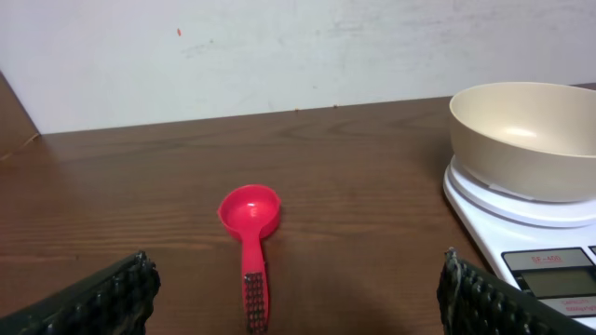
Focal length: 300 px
- Straight-line distance, gripper fingertips to the display @ (562, 282)?
[A] 25 cm [B] 13 cm
- [A]
- What's the forward offset of the red scoop @ (249, 207) from the fingertips along the tool axis?
[A] 22 cm [B] 14 cm
- [A]
- To center the gripper on the scale @ (533, 235), go left or right?
[A] left [B] right
- [B]
- How far sideways must you move the gripper to be aligned with the red scoop @ (249, 207)?
[A] left: 6 cm [B] right: 6 cm
- [A]
- How far is the scale @ (533, 235) in front of your fingers, counting only the direction they point?
[A] 21 cm [B] 14 cm
- [B]
